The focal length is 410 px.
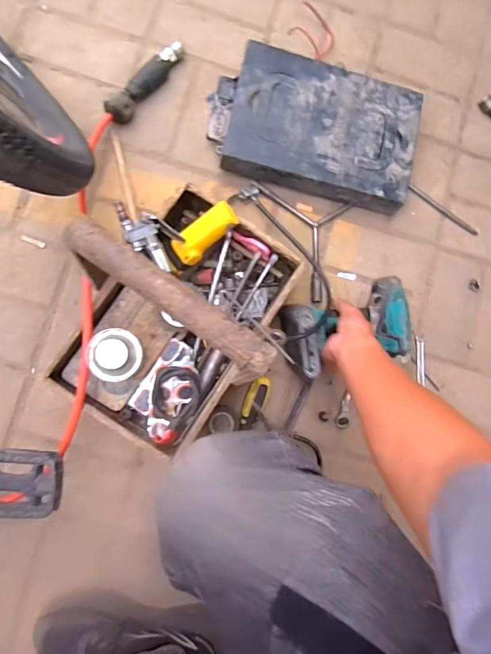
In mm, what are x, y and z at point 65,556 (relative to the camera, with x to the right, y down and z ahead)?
(-281, 358, 635)

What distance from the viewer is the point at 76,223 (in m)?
0.396

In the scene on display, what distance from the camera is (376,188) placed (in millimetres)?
667

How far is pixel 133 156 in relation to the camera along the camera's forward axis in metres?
0.679

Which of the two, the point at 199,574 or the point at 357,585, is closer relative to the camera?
the point at 357,585

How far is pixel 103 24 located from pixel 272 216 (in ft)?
1.444

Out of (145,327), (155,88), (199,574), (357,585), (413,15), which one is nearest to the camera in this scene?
(357,585)

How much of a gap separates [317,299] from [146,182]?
0.346m

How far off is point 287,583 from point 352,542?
63mm

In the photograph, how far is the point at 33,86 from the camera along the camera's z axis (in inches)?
24.61

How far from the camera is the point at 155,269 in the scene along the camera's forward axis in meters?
0.397

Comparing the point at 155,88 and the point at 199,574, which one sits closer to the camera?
the point at 199,574

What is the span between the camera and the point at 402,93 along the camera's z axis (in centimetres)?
68.4

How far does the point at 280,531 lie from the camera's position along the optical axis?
1.130 ft

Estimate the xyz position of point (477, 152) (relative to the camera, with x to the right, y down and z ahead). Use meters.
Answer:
(0.434, -0.327, 0.762)

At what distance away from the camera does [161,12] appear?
2.339 ft

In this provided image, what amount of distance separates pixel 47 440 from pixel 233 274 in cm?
39.2

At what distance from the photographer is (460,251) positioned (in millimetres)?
724

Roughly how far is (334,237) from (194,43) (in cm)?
41.8

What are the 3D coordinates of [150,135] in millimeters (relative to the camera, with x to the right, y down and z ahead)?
(-161, -323, 689)

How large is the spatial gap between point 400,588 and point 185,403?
0.359 meters

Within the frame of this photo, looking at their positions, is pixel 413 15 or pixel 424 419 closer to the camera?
pixel 424 419

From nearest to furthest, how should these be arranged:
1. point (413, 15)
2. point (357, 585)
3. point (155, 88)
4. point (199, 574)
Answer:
point (357, 585)
point (199, 574)
point (155, 88)
point (413, 15)
